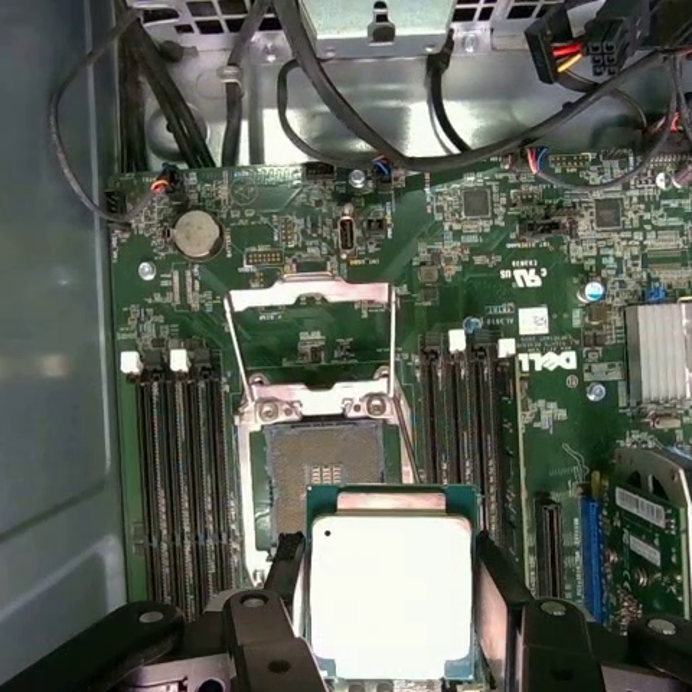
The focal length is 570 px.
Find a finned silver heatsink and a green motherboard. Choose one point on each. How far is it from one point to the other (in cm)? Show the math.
Finned silver heatsink: pixel (682, 351), depth ≈ 24.1 cm
Green motherboard: pixel (473, 232), depth ≈ 25.2 cm
Gap in the image plane ≈ 10.2 cm
Depth gap = 25.2 − 24.1 = 1.1 cm
Total distance = √(gap in the image plane² + depth gap²) = √(10.2² + 1.1²) = 10.3 cm
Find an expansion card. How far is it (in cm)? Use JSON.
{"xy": [668, 541], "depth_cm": 19.0}
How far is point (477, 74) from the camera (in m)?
0.265
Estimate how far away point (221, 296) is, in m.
0.251
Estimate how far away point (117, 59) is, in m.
0.261
